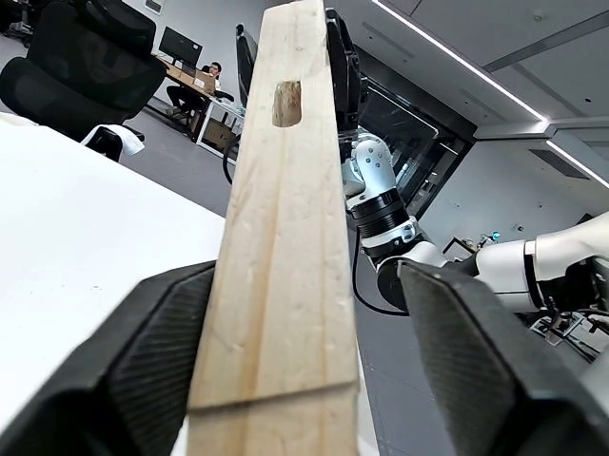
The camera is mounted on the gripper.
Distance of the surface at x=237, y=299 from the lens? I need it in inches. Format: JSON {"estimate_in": 3.0}
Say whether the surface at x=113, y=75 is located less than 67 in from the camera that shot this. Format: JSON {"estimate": true}
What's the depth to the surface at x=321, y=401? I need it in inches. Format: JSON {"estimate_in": 2.5}
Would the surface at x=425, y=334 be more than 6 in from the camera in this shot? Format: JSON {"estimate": false}
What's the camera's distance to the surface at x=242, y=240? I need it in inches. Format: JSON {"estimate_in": 3.3}
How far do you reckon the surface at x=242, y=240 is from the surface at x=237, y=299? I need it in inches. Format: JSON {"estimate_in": 0.7}
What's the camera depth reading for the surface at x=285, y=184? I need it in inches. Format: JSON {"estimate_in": 3.7}
